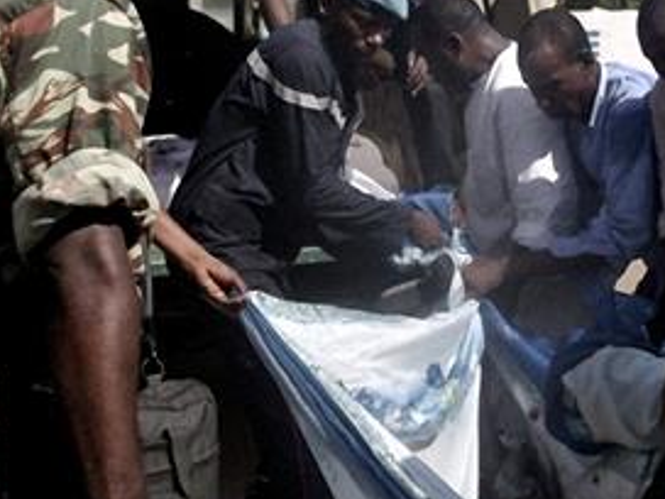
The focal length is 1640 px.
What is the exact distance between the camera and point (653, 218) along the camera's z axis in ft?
15.3

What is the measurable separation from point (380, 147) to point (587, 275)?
55.1 inches

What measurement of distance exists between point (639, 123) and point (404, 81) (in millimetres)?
1344

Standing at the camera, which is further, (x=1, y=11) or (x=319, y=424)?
(x=319, y=424)

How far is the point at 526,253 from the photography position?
4808 mm

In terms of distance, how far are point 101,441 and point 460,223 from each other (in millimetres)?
3342

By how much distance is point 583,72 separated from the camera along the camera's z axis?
15.5 ft

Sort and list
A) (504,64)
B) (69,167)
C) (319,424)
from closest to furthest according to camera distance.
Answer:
1. (69,167)
2. (319,424)
3. (504,64)

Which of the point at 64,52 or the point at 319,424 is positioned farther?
the point at 319,424

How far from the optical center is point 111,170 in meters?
1.96

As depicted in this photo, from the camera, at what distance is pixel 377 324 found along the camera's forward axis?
4.62 meters

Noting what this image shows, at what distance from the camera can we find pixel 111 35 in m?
2.07

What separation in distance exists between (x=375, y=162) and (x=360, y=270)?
0.78 meters

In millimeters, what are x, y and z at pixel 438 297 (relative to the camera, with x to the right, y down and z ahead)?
(317, 143, 4882)

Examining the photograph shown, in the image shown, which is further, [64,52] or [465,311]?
[465,311]

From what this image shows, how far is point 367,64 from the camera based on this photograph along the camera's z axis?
4575 millimetres

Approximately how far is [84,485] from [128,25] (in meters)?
0.58

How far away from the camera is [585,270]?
15.6ft

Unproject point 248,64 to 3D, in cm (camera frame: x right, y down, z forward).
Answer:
(-23, -51, 457)

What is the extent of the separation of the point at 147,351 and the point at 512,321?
2669 mm

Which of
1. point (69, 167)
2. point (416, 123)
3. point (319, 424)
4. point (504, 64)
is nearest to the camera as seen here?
point (69, 167)

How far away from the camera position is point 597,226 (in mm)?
4767

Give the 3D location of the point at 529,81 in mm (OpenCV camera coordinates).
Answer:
(572, -489, 4733)
